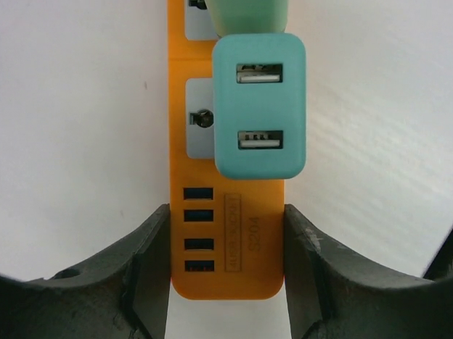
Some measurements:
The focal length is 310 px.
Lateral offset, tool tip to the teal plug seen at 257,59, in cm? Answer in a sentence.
I'd say 0.9 cm right.
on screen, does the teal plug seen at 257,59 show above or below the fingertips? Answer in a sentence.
In the image, the teal plug seen at 257,59 is above the fingertips.
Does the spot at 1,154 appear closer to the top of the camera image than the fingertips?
Yes.
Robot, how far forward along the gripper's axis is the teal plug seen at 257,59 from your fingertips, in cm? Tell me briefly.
About 0.7 cm along the axis.
